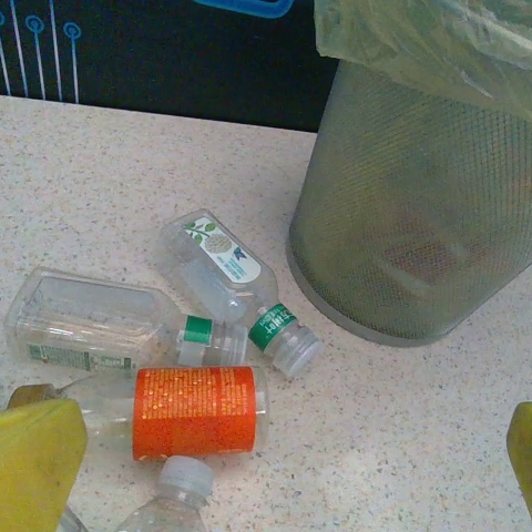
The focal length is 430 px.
Right or left — which way should the gripper go to back away from the white-capped bottle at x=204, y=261? Format: JSON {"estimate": "right"}
keeping the gripper still, which horizontal direction in the frame should the white label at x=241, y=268 go to line up with it? Format: JSON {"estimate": "right"}
